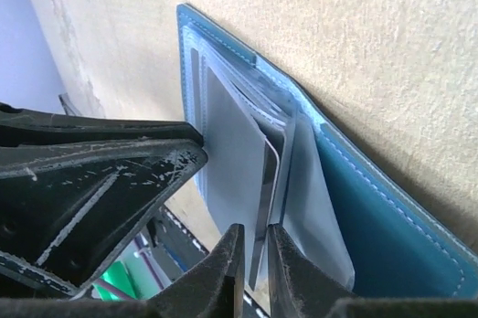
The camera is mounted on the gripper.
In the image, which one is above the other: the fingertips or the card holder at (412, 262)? In the image, the fingertips are above the card holder at (412, 262).
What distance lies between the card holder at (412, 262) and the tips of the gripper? Around 5.9 centimetres, I'd say.
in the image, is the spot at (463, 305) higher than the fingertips No.
